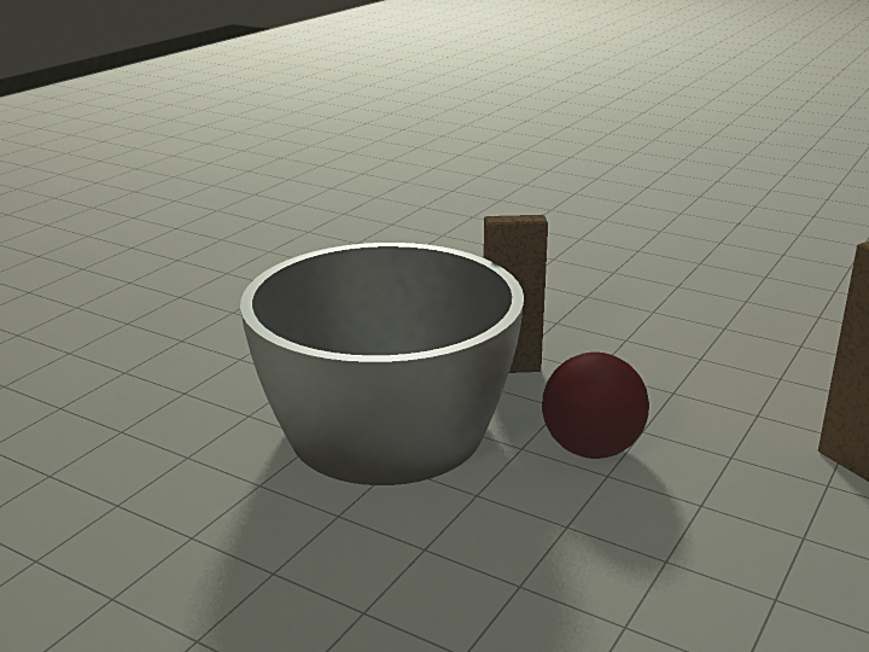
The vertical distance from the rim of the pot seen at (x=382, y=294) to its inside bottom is 5.5 cm.
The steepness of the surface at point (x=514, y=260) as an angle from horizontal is 90°.
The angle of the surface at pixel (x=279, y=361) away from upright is 5°.
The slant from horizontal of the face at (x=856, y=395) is 90°.
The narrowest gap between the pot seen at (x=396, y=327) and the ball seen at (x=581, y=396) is 1.5 cm.
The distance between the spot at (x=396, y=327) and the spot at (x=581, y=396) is 9.9 cm.
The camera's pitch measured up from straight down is 64°.
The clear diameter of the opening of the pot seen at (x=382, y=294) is 9.6 cm.
